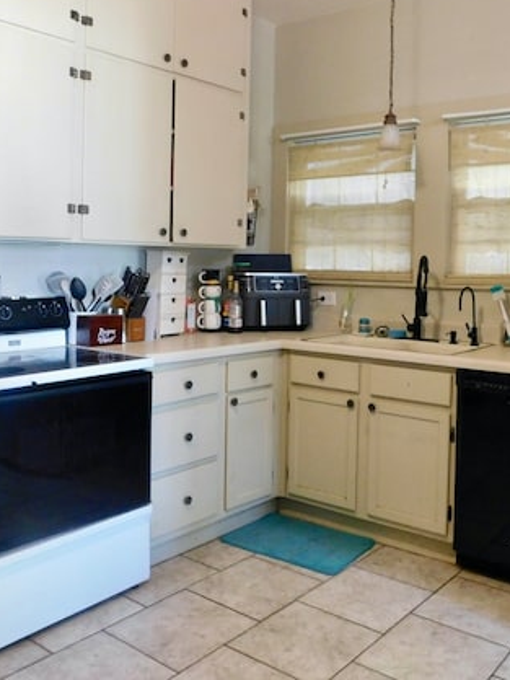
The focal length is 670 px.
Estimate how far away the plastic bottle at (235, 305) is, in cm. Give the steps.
Edges: (232, 278), (234, 331)
True size ≈ 28.3 cm
Size in the image = √((234 - 232)² + (331 - 278)²) = 53 px
Distance = focal length × true size / size in the image = 670 × 28.3 / 53 = 357.8 cm
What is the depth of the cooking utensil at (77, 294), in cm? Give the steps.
Edges: (77, 276), (77, 310)
True size ≈ 15.3 cm
Size in the image = 310 - 276 = 34 px
Distance = focal length × true size / size in the image = 670 × 15.3 / 34 = 301.5 cm
